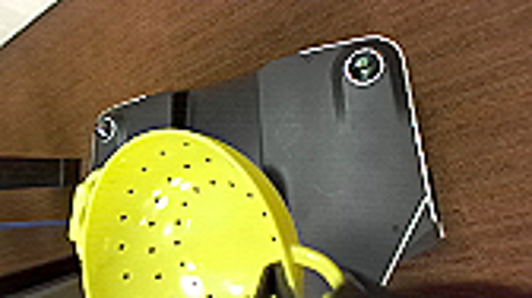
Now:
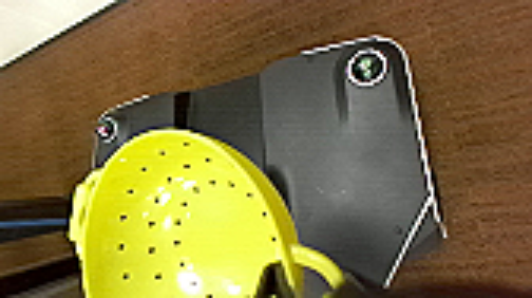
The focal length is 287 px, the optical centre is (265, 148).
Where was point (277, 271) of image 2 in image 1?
on the gripper
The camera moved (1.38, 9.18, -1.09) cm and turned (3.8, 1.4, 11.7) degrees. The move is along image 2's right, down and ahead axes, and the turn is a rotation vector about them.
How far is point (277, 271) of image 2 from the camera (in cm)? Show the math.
In image 1: it moves with the camera, so can't triangulate
Estimated depth ≈ 12.9 cm
